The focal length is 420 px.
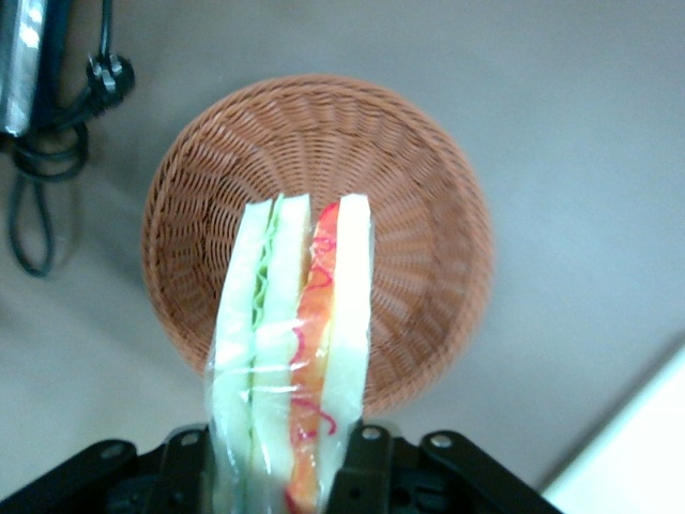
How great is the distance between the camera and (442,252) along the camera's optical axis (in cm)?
36.8

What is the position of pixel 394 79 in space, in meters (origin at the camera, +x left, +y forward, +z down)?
(-0.043, 0.362, -0.160)

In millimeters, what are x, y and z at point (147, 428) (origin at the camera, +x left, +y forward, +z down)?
(217, 451, 182)

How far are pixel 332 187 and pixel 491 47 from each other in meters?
0.181

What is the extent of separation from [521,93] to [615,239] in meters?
0.158

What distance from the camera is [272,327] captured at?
0.129m

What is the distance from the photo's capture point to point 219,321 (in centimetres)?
13.7

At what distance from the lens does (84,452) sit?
0.105 metres

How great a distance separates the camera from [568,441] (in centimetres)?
42.1

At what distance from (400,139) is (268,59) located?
14.2cm

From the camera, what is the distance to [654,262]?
38.0 cm

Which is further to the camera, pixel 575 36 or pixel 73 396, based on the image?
pixel 73 396

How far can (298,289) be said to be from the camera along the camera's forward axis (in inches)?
5.41

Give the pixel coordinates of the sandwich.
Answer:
[291,352]

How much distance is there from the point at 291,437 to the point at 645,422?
0.442 meters

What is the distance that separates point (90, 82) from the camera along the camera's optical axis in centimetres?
35.9

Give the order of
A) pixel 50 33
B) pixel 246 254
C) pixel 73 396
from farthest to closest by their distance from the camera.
1. pixel 73 396
2. pixel 50 33
3. pixel 246 254

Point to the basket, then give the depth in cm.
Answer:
(423, 215), 37.0 cm
